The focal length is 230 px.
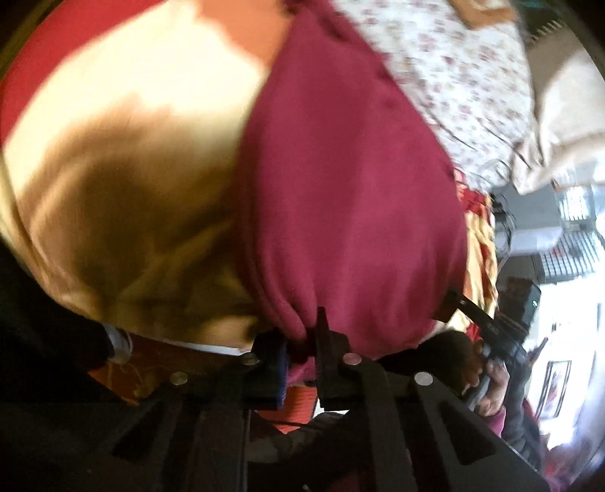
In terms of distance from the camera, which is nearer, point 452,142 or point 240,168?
point 240,168

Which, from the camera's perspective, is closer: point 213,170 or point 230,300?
point 213,170

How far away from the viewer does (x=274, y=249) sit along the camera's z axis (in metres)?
0.10

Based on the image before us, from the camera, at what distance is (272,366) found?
3.08 inches

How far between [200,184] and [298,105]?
2.80 inches

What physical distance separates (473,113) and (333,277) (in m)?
0.77

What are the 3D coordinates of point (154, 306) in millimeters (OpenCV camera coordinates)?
(-76, 27, 100)

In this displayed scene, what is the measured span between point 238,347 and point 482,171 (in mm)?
969

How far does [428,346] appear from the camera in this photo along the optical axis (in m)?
0.36

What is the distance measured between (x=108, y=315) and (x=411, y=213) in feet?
0.80

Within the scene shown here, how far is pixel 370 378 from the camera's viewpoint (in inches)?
2.68

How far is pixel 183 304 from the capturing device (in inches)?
4.20

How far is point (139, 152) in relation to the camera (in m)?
0.07

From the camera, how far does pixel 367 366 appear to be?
75 mm

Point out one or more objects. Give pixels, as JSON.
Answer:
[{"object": "dark red garment", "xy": [340, 208]}]

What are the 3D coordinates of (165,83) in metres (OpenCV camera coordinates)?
(-0.064, -0.079, 0.072)

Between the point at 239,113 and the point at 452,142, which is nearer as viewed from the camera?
the point at 239,113

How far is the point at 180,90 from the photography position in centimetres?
7.8
